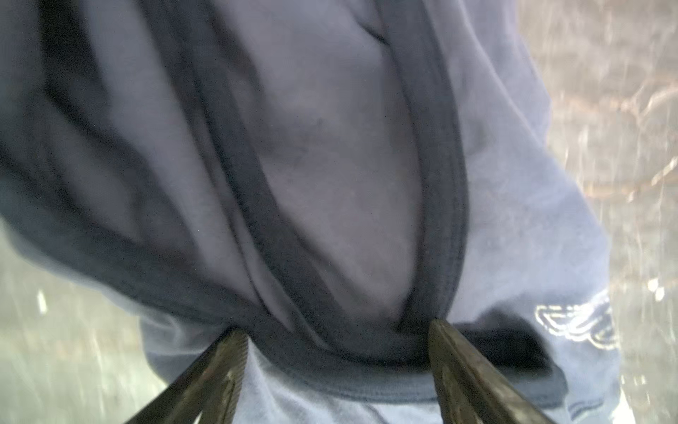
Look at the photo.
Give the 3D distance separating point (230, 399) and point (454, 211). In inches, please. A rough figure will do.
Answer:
approximately 4 in
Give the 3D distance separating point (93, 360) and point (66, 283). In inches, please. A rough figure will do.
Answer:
approximately 1 in
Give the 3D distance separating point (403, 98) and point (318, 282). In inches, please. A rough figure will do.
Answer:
approximately 3 in
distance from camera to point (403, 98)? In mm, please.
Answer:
approximately 90 mm
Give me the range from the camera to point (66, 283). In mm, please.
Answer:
approximately 88 mm
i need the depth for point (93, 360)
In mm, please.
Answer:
approximately 92 mm
